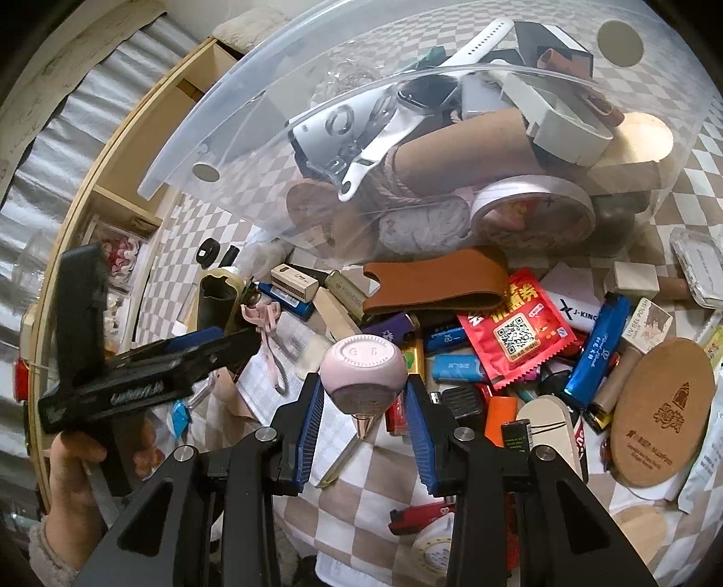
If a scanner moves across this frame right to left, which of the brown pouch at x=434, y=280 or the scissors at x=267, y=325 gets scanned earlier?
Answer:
The brown pouch.
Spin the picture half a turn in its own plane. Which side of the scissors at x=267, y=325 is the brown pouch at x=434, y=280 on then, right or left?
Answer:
Left.
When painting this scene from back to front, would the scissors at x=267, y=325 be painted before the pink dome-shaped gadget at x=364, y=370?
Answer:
Yes.
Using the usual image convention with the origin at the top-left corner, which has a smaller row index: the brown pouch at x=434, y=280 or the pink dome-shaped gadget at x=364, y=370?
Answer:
The brown pouch.
